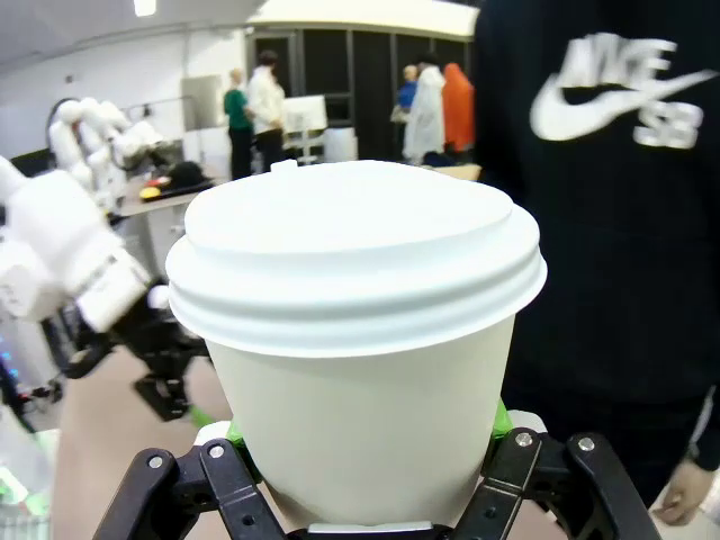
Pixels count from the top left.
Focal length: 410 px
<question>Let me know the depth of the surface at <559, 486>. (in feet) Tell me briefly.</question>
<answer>I'd say 0.3 feet.</answer>
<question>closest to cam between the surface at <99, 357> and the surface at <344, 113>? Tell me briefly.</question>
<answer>The surface at <99, 357>, I think.</answer>
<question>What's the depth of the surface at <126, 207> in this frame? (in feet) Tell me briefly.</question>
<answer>That's 6.1 feet.</answer>
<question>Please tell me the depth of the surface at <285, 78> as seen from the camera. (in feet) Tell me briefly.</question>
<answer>About 18.6 feet.</answer>
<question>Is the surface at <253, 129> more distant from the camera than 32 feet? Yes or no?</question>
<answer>No</answer>
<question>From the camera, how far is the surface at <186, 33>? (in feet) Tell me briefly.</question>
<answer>15.7 feet, roughly.</answer>
